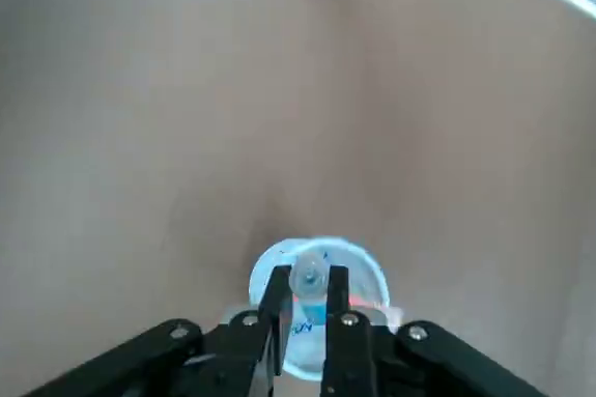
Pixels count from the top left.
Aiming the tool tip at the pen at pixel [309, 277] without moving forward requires 1 mm to the left and 6 mm up.
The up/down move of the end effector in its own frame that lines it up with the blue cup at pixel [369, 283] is 25 mm down.
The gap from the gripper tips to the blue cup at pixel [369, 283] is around 70 mm.
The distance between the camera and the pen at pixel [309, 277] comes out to 153 mm.
